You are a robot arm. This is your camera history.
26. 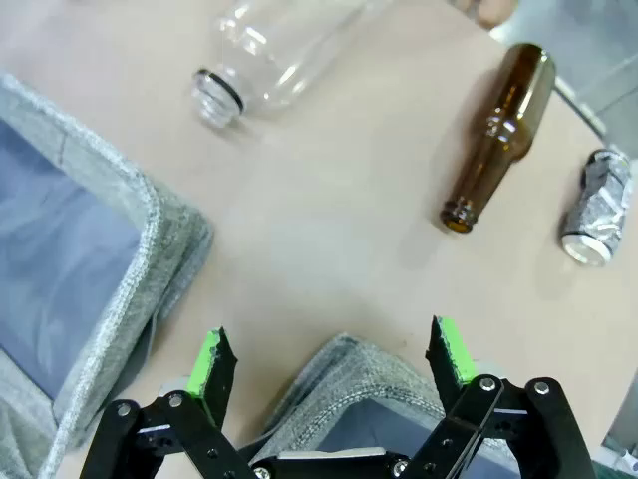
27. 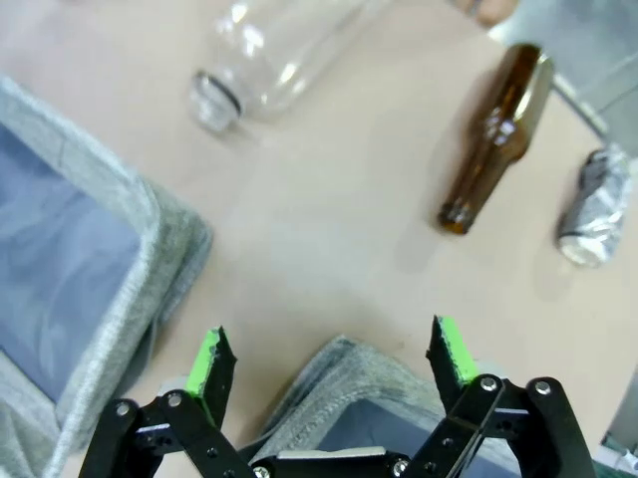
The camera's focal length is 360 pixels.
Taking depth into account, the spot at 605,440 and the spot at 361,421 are 31.7 centimeters apart.
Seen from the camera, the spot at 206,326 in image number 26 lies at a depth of 24.1 centimeters.
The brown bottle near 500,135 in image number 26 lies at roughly 23.9 centimeters from the camera.
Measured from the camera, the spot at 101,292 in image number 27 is 23.1 centimeters away.
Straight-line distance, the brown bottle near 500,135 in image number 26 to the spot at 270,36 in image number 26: 20.0 centimeters.
